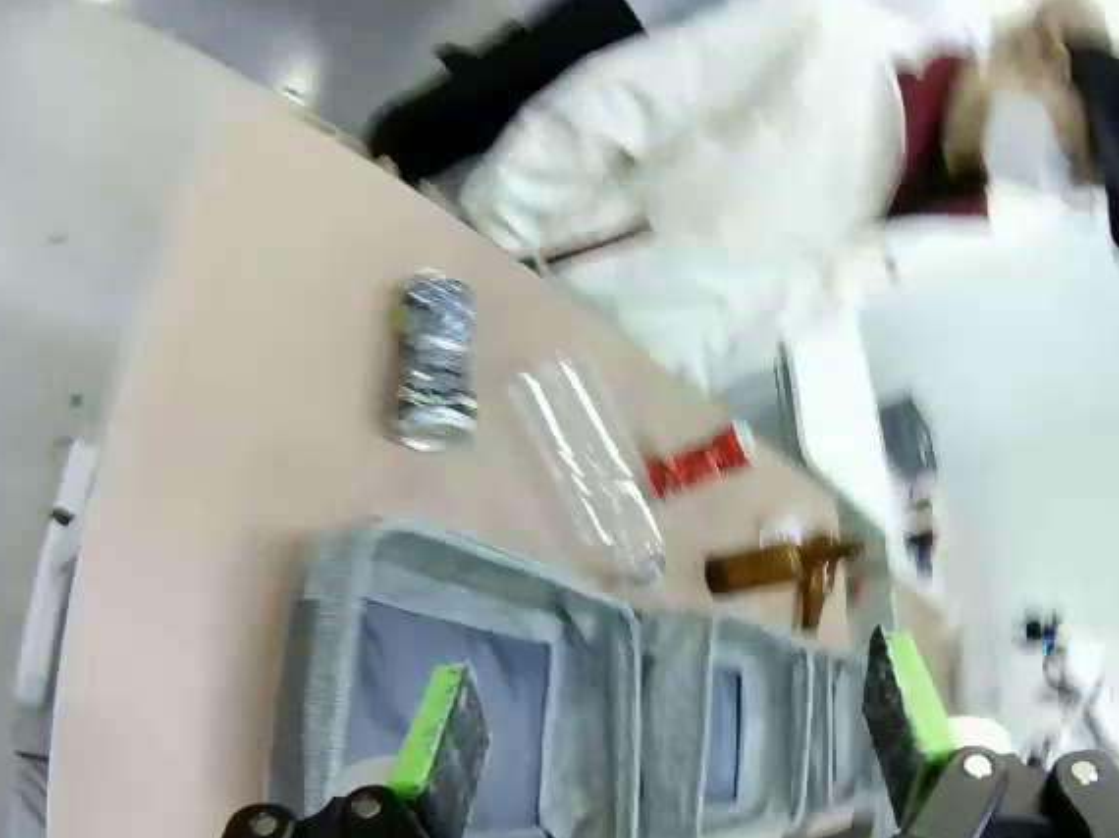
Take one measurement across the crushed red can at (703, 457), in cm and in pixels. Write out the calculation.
True span ≈ 12.1 cm
Edge pixels: (648, 478), (753, 439)
Apparent span = √((753 - 648)² + (478 - 439)²) = 112 px
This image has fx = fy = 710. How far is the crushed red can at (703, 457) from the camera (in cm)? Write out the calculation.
Distance from the camera = focal length × true span / apparent span = 710 × 12.1 / 112 = 76.7 cm
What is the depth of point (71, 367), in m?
1.094
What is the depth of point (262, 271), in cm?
47.8
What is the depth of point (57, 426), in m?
1.055
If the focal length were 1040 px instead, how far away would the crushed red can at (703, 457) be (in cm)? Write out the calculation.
Distance from the camera = focal length × true span / apparent span = 1040 × 12.1 / 112 = 112.4 cm
